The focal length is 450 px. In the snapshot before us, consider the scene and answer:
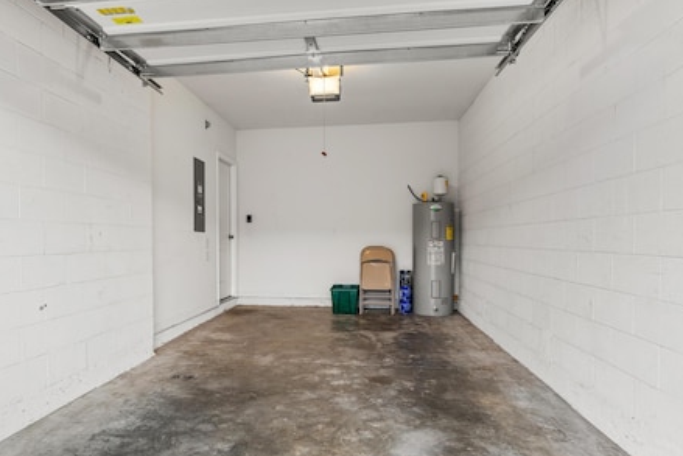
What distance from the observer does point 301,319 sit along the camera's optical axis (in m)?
5.57

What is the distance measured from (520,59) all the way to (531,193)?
112 centimetres

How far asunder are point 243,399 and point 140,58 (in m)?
2.74

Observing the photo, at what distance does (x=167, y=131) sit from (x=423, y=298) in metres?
3.82

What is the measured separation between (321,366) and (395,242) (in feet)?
10.9

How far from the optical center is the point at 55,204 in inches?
99.8

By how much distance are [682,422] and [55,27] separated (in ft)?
12.3

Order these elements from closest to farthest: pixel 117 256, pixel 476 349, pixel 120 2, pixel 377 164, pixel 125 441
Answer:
pixel 125 441 → pixel 120 2 → pixel 117 256 → pixel 476 349 → pixel 377 164

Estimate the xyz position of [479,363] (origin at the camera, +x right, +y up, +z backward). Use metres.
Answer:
(1.10, -1.10, -3.79)

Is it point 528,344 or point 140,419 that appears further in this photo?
point 528,344

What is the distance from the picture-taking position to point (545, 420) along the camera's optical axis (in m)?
2.65

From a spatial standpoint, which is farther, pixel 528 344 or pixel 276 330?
pixel 276 330

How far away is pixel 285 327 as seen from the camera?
16.6ft

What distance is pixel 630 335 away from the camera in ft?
7.59

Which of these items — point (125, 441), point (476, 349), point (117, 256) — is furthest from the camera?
point (476, 349)

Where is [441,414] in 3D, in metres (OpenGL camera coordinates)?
(0.56, -1.09, -2.67)

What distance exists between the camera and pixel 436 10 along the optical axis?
295cm

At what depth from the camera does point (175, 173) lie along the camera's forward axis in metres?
4.46

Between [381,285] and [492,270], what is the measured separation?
6.01 ft

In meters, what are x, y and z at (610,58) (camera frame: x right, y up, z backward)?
(1.34, 0.86, -2.51)

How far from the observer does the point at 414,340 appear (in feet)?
15.1

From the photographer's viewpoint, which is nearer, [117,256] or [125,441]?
[125,441]

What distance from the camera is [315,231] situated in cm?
669
